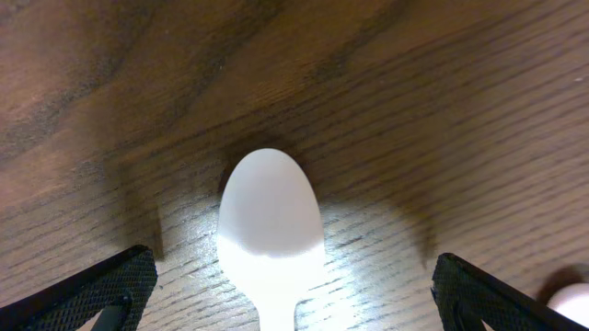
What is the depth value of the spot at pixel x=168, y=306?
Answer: 0.107 m
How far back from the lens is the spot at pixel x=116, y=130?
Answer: 0.088 m
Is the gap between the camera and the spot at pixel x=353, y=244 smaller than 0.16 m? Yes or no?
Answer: yes
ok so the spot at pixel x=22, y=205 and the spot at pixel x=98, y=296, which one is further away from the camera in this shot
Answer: the spot at pixel x=22, y=205
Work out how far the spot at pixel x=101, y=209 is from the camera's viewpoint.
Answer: 0.096 m
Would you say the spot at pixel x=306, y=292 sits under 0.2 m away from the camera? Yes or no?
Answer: yes
